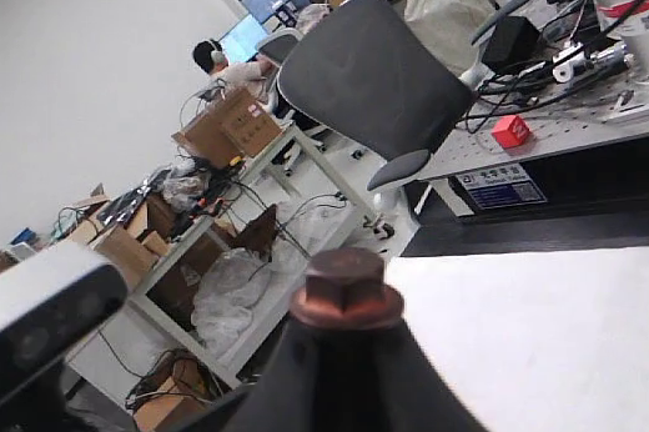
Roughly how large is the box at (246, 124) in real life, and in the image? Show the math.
Physical span ≈ 20.7 cm
Opposite edges: (231, 109), (267, 145)
Span in the image = √((267 − 231)² + (145 − 109)²) = 51 px
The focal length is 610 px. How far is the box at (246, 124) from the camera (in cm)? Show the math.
Depth = focal length × physical span / span in the image = 610 × 20.7 / 51 = 247.6 cm
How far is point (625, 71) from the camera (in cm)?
79.4
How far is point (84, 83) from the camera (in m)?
3.755
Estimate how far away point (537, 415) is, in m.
0.538
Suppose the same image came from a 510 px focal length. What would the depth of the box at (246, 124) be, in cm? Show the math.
Depth = focal length × physical span / span in the image = 510 × 20.7 / 51 = 207.0 cm
